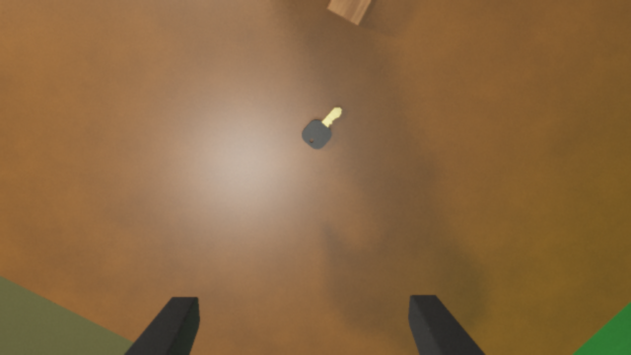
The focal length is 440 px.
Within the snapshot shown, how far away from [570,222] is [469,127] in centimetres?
15.1

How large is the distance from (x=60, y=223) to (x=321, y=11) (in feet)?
1.01

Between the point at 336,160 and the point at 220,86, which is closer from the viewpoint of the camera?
the point at 220,86

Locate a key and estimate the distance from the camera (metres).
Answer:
[319, 130], 0.389 metres

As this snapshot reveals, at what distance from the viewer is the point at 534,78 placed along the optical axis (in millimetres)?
387

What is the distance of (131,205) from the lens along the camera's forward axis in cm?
40.8

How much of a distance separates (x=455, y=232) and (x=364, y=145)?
0.13 m

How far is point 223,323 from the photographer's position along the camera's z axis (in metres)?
0.46

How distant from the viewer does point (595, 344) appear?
0.61m

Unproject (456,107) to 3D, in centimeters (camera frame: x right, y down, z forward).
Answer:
(12.7, -6.2, 39.2)

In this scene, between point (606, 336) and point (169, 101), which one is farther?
point (606, 336)

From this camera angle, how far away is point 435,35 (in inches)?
14.56

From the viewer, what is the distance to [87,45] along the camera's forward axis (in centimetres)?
35.8

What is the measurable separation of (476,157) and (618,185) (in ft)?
0.49

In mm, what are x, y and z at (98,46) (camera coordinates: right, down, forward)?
(-178, -107, 359)

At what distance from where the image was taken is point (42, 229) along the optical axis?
411 millimetres

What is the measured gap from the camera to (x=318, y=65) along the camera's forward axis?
1.224 ft
